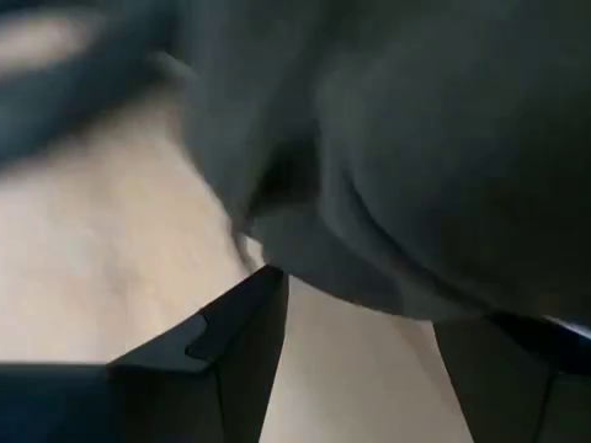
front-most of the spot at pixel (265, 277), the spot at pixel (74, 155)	The spot at pixel (265, 277)
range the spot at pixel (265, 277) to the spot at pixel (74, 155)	8 in
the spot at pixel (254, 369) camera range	3 in
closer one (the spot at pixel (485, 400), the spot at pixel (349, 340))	The spot at pixel (485, 400)
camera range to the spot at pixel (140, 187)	9 in
